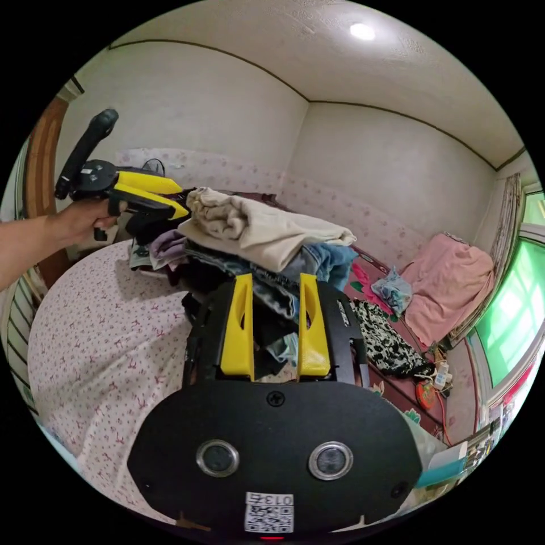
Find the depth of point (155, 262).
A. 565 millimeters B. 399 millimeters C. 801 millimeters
B.
